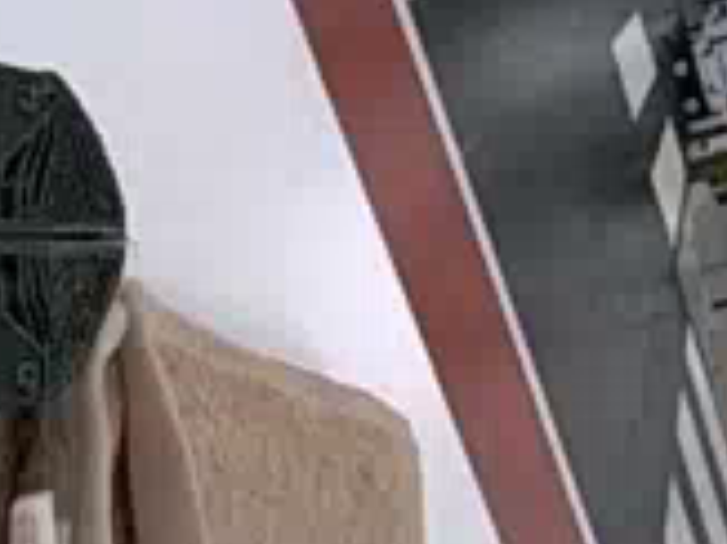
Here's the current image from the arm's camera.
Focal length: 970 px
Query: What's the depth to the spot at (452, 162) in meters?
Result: 3.12 m
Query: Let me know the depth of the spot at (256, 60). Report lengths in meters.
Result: 0.38 m
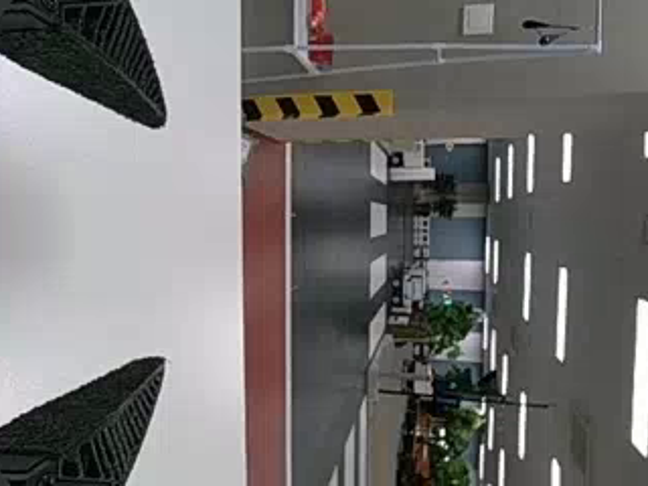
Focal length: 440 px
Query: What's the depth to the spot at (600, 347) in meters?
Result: 4.46 m
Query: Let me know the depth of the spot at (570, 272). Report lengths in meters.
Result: 5.56 m
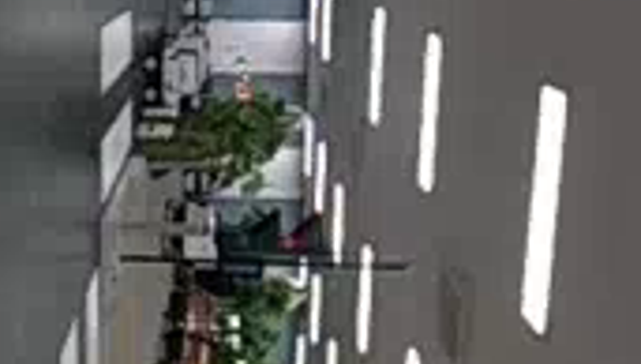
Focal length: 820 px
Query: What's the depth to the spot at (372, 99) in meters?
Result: 8.85 m
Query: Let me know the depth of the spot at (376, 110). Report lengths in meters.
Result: 8.70 m
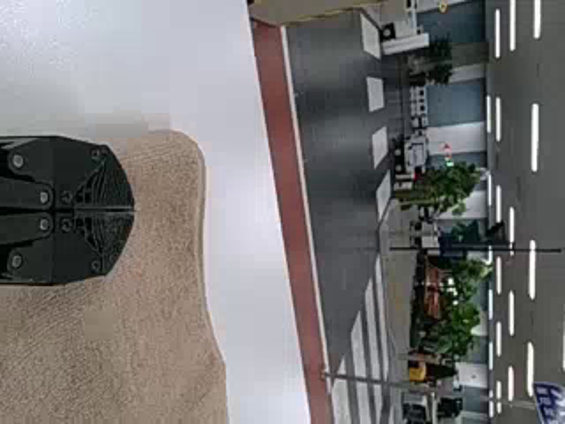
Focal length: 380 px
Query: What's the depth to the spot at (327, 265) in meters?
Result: 3.79 m
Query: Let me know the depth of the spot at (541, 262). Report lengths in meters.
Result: 7.12 m
